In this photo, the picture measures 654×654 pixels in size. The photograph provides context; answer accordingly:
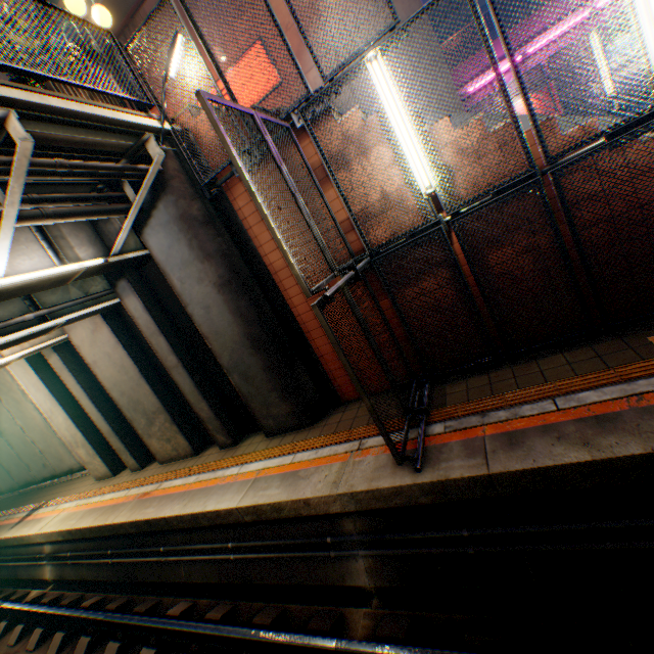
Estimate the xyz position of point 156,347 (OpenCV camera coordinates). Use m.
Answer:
(-3.82, 0.47, 7.34)

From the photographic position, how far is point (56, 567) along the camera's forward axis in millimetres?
8883

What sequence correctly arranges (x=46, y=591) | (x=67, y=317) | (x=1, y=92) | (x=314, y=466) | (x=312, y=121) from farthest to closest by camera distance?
1. (x=46, y=591)
2. (x=67, y=317)
3. (x=314, y=466)
4. (x=312, y=121)
5. (x=1, y=92)

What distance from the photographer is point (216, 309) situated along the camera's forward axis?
6.36m

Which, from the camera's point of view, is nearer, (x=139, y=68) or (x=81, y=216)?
(x=81, y=216)

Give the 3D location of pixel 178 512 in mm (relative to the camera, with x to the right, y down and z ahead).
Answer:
(-2813, 3509, 6188)

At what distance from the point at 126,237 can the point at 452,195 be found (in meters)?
5.61

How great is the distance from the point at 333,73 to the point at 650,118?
3856 millimetres

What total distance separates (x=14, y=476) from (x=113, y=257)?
16.0 meters

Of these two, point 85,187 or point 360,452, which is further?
point 85,187

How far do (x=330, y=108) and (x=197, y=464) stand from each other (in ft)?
25.7

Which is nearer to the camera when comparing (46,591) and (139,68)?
(139,68)

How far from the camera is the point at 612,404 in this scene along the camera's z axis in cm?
360

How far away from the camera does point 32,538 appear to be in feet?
30.8

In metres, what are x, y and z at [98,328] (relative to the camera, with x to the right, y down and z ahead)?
(-5.44, 0.04, 7.79)

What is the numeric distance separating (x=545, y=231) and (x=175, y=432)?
8.86 metres

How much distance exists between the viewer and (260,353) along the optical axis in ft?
21.0

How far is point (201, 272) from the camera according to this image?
242 inches

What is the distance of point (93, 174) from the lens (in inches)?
186

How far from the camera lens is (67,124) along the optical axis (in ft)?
14.0

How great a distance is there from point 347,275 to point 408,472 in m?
2.67

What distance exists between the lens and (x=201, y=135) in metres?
5.75

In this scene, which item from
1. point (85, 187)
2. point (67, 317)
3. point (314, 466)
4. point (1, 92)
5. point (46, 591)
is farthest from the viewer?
point (46, 591)
